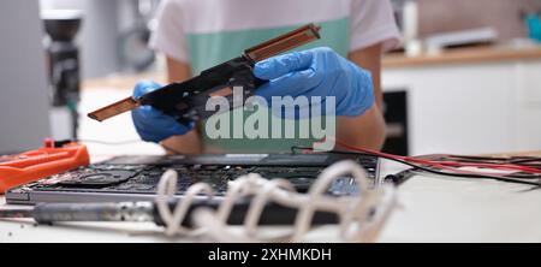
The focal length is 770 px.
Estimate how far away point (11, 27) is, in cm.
119.0
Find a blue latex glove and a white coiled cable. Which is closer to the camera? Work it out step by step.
Blue latex glove: at (317, 79), depth ≈ 88.5 cm
White coiled cable: at (284, 194), depth ≈ 60.1 cm
Compare the depths: 60.1 < 88.5
Closer to the camera: white coiled cable
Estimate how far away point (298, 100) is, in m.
0.937
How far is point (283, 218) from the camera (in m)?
0.660
